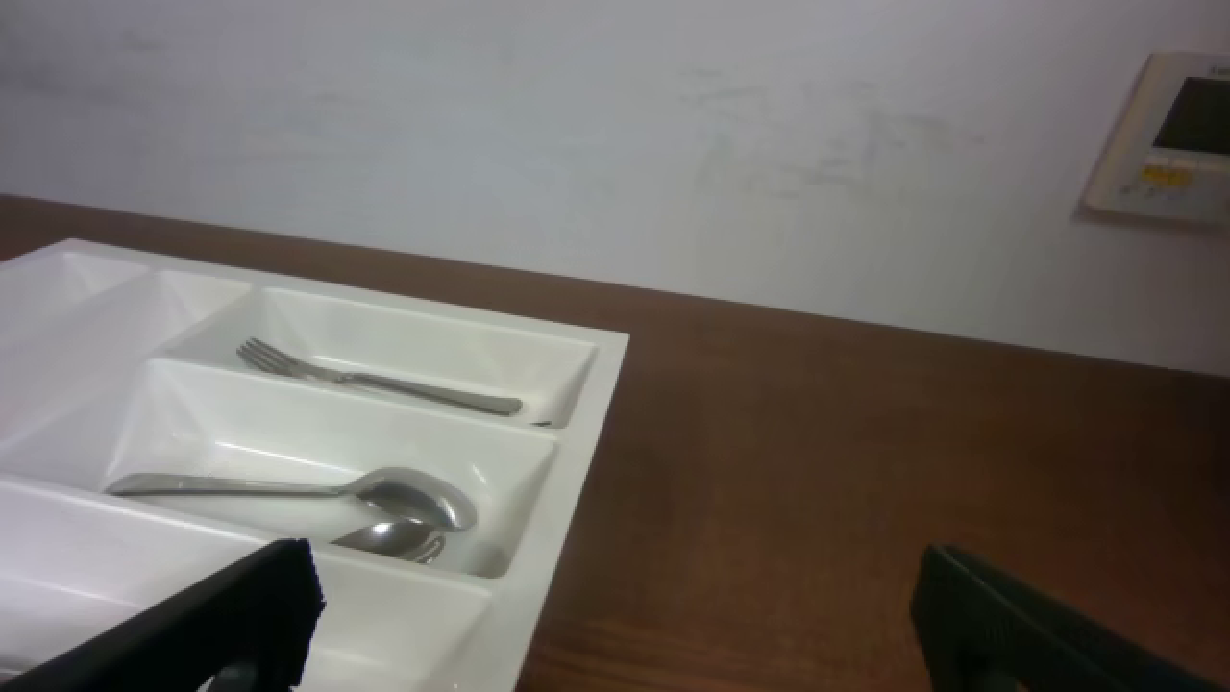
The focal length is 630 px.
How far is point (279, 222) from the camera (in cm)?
65.7
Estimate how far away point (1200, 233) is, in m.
0.537
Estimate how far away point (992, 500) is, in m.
0.392
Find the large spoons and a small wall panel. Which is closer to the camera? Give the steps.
Large spoons: at (418, 494), depth ≈ 33.1 cm
Small wall panel: at (1173, 133), depth ≈ 48.8 cm
Depths: 33.1 < 48.8
Closer: large spoons
